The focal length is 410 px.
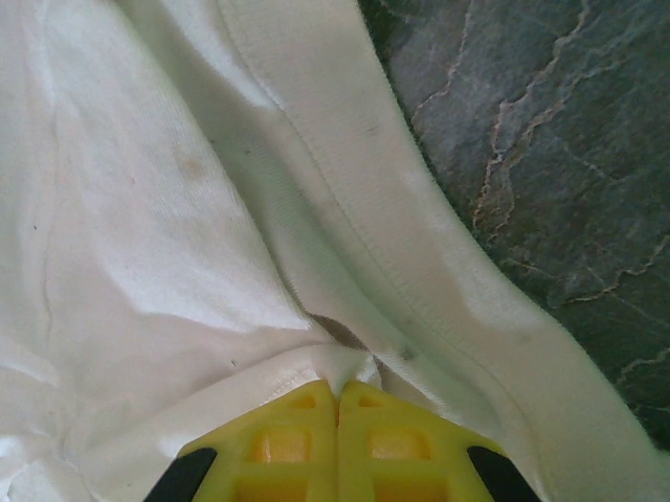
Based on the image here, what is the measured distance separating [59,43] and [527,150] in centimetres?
9.5

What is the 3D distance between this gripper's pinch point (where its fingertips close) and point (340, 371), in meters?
0.009

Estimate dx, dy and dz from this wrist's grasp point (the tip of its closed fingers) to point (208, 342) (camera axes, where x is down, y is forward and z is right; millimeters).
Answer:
(-9, 21, -37)

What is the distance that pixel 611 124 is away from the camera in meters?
0.063

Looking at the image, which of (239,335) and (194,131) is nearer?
(194,131)

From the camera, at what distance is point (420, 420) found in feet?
0.237

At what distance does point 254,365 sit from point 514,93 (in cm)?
8.7

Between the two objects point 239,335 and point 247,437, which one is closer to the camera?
point 247,437

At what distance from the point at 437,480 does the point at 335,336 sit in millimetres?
40

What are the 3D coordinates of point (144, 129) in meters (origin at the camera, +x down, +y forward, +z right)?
(-0.024, 0.083, -0.040)

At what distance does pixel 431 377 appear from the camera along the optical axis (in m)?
0.088

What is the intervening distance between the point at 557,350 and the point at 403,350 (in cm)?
3.0

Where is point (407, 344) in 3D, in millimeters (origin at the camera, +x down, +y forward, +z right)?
(21, 87, 15)

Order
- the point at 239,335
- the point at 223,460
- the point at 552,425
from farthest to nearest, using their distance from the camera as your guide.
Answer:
1. the point at 239,335
2. the point at 552,425
3. the point at 223,460

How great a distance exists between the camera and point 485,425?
8.8 centimetres

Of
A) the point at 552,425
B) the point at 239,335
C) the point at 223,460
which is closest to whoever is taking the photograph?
the point at 223,460

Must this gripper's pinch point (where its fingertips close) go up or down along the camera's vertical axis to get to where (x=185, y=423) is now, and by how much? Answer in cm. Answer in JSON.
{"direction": "down", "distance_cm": 2.1}

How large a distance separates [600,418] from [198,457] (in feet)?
0.245

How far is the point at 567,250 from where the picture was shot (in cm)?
7.4

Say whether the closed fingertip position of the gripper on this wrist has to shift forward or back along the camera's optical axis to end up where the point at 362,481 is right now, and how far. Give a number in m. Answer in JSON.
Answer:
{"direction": "back", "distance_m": 0.037}

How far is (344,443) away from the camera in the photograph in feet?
0.214

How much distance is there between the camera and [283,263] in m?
0.088

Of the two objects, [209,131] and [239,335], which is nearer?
[209,131]

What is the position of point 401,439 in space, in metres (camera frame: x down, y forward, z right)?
(0.034, 0.072, 0.011)

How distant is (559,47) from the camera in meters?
0.062

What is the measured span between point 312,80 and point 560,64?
1.62 inches

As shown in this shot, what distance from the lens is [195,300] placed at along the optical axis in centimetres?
10.0
